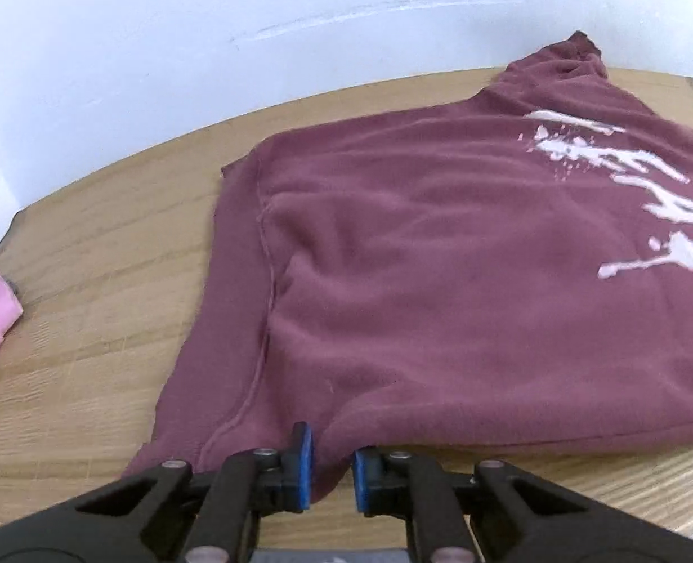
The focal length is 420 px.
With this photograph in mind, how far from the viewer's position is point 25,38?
575mm

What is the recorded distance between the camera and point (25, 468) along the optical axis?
263mm

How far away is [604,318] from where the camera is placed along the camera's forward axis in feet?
0.834

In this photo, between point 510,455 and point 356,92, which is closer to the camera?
point 510,455

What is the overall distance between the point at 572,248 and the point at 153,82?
2.544 feet

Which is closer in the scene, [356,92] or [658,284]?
[658,284]

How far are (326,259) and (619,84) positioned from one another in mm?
724

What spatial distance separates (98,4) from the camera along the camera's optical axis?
584 millimetres

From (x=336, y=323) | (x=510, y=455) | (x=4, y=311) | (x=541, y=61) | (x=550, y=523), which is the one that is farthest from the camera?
(x=541, y=61)

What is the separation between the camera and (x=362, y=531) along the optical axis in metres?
0.191

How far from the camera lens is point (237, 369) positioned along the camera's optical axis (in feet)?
0.962

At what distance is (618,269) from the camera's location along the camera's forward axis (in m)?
0.285

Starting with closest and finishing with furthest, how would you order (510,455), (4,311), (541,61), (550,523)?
(550,523) < (510,455) < (4,311) < (541,61)

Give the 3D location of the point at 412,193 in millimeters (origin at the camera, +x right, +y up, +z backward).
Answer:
(64, 86, -407)

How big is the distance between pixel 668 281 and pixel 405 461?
299mm

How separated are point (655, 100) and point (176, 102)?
0.904 meters

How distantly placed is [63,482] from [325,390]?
0.741 ft

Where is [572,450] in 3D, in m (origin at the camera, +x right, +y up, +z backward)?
(0.126, -0.089, -0.198)

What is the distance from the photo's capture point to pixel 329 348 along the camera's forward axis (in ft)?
0.896

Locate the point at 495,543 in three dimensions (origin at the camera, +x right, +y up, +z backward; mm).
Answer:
(32, -53, -72)

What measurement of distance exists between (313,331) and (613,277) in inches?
9.09

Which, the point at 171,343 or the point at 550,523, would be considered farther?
the point at 171,343

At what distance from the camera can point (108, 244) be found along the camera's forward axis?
51.5 centimetres
